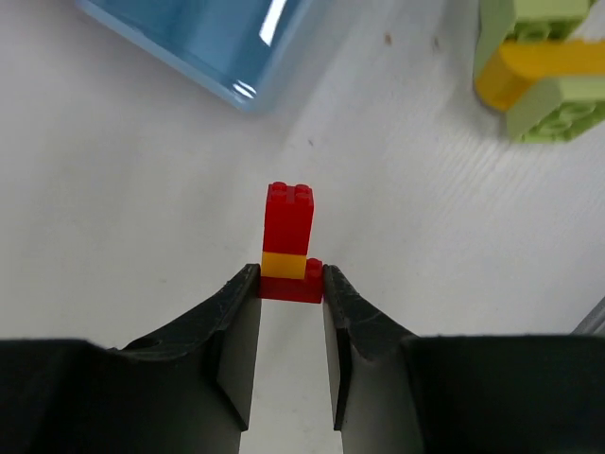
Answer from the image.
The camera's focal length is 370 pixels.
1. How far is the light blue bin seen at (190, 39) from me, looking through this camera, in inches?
Maybe 8.2 in.
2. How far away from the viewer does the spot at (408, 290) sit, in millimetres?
I'd estimate 246 mm.
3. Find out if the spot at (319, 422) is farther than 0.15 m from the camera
yes
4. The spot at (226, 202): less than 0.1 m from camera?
no
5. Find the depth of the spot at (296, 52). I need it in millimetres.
I'd estimate 209 mm.
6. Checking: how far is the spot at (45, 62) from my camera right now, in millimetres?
Roughly 218 mm.
